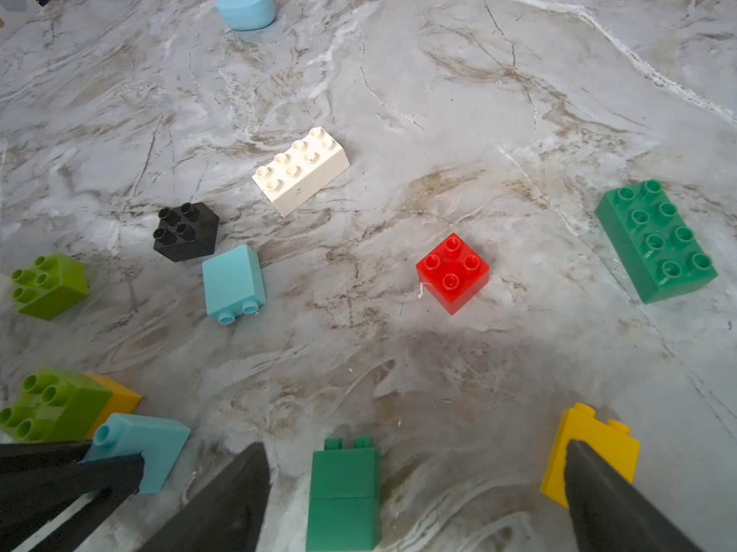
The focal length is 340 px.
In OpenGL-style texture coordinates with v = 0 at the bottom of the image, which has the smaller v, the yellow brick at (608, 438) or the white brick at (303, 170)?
the yellow brick

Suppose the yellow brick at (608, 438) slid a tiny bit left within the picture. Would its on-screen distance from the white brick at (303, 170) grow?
no

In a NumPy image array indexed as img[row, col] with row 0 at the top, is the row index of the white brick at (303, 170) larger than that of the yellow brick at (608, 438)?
no

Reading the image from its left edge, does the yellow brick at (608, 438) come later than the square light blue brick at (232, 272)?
yes

